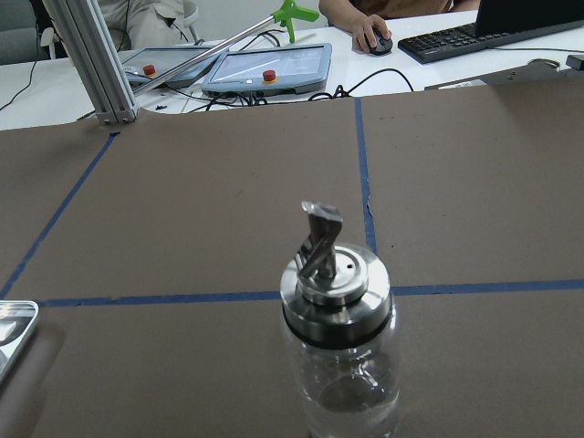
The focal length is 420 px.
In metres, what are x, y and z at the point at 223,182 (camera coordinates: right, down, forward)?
(-0.092, -0.047, 0.557)

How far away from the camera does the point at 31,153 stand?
27.02 inches

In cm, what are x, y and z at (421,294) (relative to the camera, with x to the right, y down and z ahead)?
(11.7, 7.0, 38.5)

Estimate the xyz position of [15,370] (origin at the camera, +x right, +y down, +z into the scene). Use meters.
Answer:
(-0.250, 0.138, 0.377)

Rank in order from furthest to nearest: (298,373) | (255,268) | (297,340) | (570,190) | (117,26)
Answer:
(117,26) > (570,190) > (255,268) > (298,373) > (297,340)

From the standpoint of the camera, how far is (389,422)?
25.5cm

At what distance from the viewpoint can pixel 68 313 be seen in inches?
16.55

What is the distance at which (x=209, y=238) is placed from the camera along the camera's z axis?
0.48 m

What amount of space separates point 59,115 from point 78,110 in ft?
0.15

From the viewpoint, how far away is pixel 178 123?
69.7 cm

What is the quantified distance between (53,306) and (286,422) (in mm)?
274

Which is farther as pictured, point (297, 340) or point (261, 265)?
point (261, 265)

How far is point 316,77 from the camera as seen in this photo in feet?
3.09

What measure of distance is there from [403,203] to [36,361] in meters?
0.40

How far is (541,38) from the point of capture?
1022 mm

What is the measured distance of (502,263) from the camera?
15.71 inches

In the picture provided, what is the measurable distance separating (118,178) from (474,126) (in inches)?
19.71

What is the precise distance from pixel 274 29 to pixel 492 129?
91.3cm

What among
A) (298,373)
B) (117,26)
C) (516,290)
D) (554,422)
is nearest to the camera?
(298,373)

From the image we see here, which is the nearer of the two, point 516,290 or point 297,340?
point 297,340

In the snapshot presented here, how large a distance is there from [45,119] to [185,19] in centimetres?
91.5

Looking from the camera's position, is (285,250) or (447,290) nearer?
(447,290)

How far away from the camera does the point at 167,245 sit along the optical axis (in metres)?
0.48
